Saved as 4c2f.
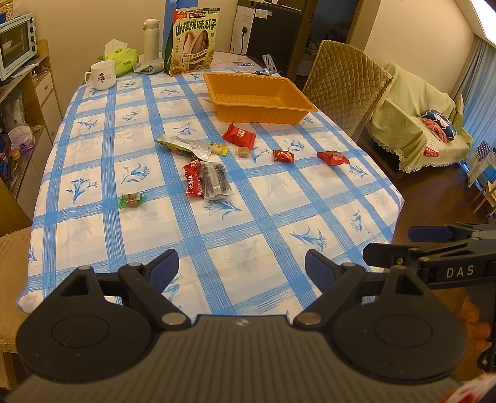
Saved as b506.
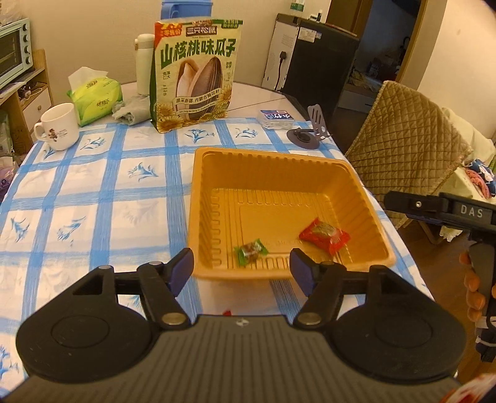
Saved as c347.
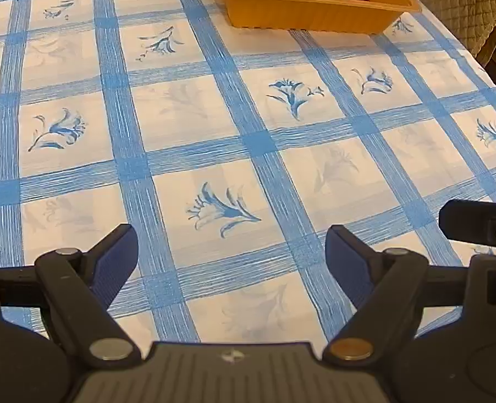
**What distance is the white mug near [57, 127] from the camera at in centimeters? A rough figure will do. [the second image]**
35 centimetres.

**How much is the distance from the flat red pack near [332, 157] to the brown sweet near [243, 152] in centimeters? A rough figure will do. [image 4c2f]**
20 centimetres.

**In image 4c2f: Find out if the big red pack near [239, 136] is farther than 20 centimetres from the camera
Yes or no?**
Yes.

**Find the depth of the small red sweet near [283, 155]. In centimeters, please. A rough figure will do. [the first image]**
47 centimetres.

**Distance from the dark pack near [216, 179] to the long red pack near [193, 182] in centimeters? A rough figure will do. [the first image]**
4 centimetres.

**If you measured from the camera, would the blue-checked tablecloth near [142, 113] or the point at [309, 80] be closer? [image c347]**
The blue-checked tablecloth near [142, 113].

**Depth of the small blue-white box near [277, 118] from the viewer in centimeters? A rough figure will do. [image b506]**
55 centimetres.

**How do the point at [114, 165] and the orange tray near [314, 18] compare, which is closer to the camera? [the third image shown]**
The point at [114, 165].

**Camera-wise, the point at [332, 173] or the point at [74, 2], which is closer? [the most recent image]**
The point at [332, 173].

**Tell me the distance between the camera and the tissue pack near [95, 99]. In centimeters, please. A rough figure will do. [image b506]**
45 centimetres.

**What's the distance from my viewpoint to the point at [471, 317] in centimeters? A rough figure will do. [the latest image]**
7 centimetres.

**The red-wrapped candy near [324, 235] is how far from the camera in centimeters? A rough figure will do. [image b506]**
32 centimetres.

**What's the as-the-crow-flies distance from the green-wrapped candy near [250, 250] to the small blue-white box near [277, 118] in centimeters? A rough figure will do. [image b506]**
37 centimetres.

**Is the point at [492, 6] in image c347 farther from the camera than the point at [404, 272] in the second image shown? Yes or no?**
Yes.

